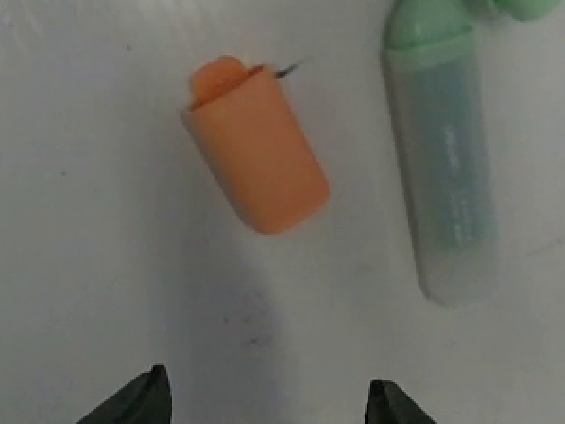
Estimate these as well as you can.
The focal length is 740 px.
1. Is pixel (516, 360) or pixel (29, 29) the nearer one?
pixel (29, 29)
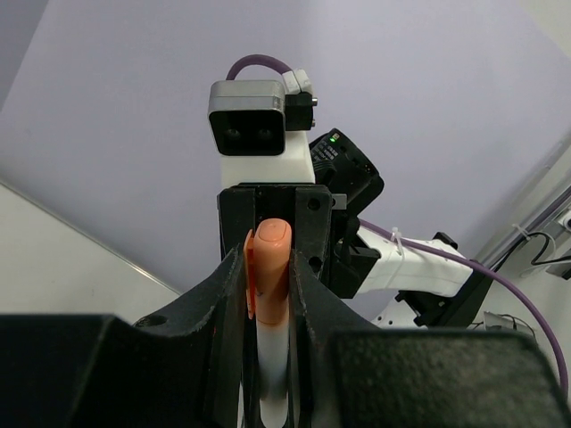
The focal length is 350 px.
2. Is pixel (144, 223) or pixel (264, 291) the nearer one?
pixel (264, 291)
